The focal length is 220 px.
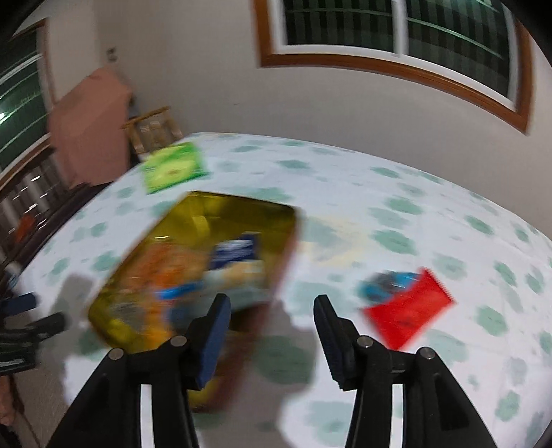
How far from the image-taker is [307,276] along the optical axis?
24.3cm

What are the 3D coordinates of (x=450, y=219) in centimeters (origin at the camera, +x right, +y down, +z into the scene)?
(31.2, -1.5, 30.1)

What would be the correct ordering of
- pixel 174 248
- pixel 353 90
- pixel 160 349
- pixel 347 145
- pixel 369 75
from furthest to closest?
pixel 347 145 > pixel 353 90 > pixel 369 75 > pixel 174 248 > pixel 160 349

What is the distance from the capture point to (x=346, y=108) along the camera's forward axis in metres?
0.98

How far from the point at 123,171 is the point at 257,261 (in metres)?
2.18

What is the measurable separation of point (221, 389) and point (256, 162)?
431 millimetres

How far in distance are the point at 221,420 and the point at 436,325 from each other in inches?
9.43

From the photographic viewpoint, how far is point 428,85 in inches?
26.96

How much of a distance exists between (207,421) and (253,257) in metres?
0.17

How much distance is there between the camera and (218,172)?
1.470 feet

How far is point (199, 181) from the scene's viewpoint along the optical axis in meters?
0.42

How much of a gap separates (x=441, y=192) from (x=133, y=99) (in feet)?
8.32

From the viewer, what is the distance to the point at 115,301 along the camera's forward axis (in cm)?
18.1

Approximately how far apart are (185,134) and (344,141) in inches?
49.93

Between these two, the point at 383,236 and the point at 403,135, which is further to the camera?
the point at 403,135

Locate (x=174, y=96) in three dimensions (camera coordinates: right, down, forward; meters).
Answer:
(-0.810, -1.052, 1.428)

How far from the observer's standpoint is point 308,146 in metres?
0.53

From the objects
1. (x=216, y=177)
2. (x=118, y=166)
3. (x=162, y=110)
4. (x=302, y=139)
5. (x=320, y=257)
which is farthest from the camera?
(x=118, y=166)

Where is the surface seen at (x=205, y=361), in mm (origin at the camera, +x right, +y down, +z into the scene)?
(-25, 48, 63)

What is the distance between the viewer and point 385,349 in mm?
65

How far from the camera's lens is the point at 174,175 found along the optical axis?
1.336 ft

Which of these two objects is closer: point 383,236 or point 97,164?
point 383,236

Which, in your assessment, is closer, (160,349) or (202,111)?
(160,349)
